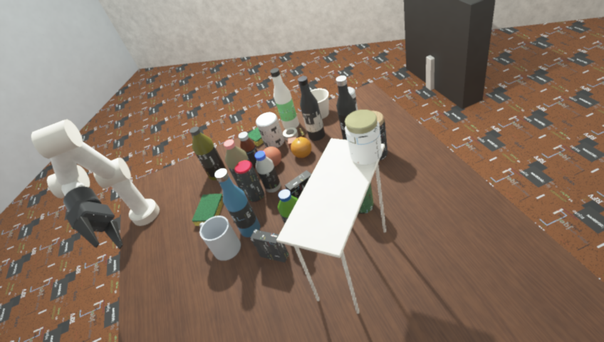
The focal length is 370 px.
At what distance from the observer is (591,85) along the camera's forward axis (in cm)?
229.6

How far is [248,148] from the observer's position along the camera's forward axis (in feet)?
3.943

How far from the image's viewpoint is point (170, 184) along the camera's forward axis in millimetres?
1302

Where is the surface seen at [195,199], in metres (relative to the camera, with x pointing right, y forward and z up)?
(-0.350, 1.220, -0.093)

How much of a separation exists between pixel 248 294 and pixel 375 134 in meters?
0.515

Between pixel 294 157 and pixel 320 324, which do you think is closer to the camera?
pixel 320 324

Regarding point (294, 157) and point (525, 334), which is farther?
point (294, 157)

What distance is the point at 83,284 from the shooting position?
2083mm

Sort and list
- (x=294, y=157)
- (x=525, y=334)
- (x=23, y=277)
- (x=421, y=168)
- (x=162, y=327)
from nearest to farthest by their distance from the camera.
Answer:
(x=525, y=334)
(x=162, y=327)
(x=421, y=168)
(x=294, y=157)
(x=23, y=277)

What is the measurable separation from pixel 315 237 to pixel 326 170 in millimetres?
167

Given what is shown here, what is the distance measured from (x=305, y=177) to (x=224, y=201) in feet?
0.814

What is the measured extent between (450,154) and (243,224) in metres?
0.641

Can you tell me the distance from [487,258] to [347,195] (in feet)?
1.306

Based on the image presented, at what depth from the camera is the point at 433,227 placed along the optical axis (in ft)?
3.086

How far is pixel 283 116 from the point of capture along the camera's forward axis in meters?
1.332

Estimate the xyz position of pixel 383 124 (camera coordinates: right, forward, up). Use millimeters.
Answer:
(236, 1073, 135)

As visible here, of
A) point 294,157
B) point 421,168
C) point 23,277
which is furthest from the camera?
point 23,277

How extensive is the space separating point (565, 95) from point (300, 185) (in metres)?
2.092

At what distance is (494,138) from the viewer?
2.163 m

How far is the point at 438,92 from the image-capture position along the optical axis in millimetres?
2588

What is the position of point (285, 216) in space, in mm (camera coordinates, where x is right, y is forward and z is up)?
(-41, 958, -119)

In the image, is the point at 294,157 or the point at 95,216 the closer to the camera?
the point at 95,216

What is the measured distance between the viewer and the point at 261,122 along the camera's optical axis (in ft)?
4.113
